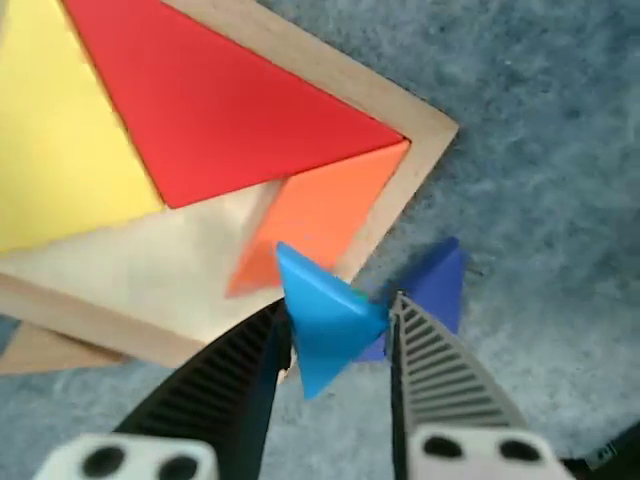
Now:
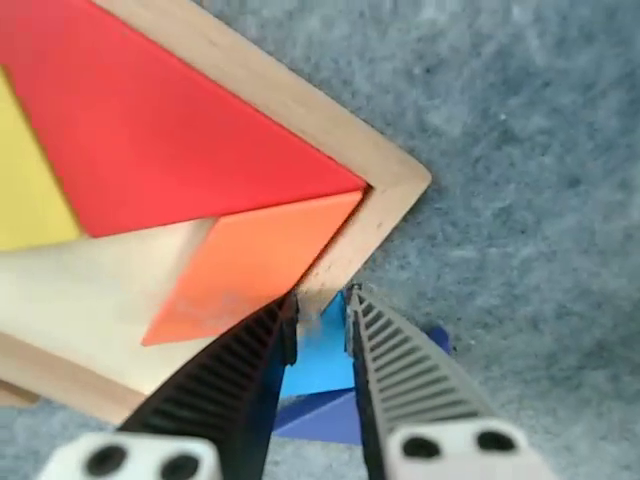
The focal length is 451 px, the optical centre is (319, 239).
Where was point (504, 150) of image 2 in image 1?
[511, 91]
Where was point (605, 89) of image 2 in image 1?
[594, 30]
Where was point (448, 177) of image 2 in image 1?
[465, 120]
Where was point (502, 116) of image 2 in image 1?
[507, 62]
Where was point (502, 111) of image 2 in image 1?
[507, 57]
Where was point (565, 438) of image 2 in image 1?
[583, 343]
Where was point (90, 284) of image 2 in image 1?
[163, 249]
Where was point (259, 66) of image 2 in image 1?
[301, 41]
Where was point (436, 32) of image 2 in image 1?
out of view
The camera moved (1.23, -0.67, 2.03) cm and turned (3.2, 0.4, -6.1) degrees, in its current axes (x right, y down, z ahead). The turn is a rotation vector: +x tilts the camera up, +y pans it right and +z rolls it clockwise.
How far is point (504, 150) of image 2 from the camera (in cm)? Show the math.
Same point in image 1: (511, 91)
Lens distortion: small
With the camera's turn undone = (511, 91) rotated by (-3.2, -0.4, 6.1) degrees = (517, 139)
Disparity in x = 517 − 504 = 13 px
Pixels from centre = 517 − 319 = 198 px
Depth = (focal length × move right − pixels from centre × move ahead) / disparity = (451 × 1.23 − 198 × 2.03) / 13 = (554.73 − 401.94) / 13 = 152.79 / 13 = 11.8 cm
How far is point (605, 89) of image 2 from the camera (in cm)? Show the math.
Same point in image 1: (594, 30)
Lens distortion: small
With the camera's turn undone = (594, 30) rotated by (-3.2, -0.4, 6.1) degrees = (603, 90)
Disparity in x = 603 − 605 = -2 px, too small to triangulate
Estimated depth ≈ 10.2 cm
